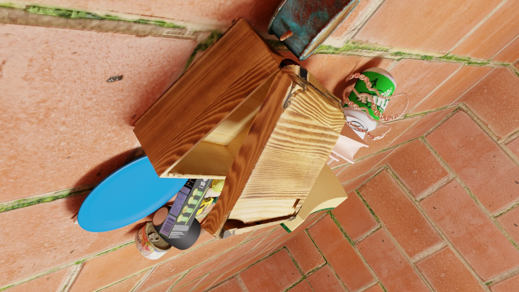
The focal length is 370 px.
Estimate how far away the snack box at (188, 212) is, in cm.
81.4
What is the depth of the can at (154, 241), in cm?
90.7
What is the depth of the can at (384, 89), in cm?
87.5
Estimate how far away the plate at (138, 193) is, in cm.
68.3
